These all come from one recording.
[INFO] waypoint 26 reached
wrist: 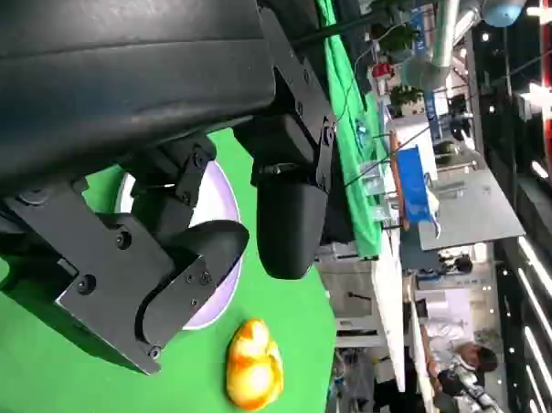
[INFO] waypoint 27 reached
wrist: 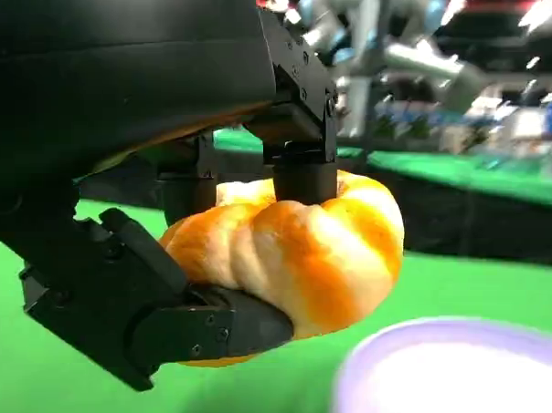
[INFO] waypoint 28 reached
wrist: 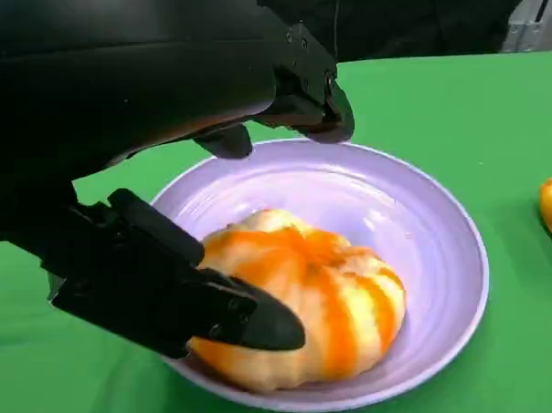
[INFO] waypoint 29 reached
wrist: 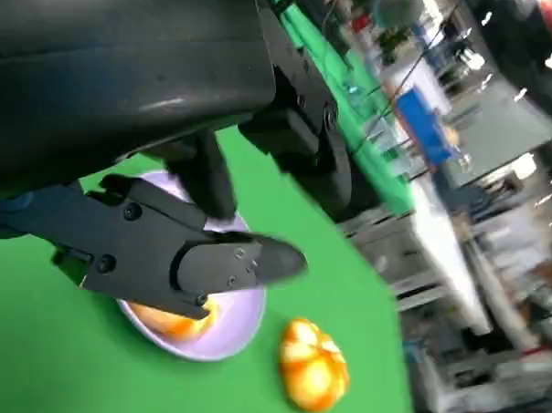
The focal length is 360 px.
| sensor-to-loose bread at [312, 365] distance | 40.7 centimetres |
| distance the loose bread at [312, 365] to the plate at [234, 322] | 10.4 centimetres |
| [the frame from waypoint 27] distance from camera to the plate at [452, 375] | 20.8 centimetres |
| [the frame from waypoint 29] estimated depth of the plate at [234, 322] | 38.7 centimetres |
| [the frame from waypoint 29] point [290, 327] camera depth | 44.4 centimetres |
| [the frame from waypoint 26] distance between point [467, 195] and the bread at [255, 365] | 145.7 centimetres |
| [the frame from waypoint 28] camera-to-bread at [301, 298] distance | 15.2 centimetres |
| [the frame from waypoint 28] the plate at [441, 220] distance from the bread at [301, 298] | 11.9 centimetres |
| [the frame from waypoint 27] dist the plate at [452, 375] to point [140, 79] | 22.8 centimetres |
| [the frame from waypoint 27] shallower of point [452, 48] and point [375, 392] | Point [375, 392] |
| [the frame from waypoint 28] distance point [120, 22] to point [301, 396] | 14.3 centimetres |
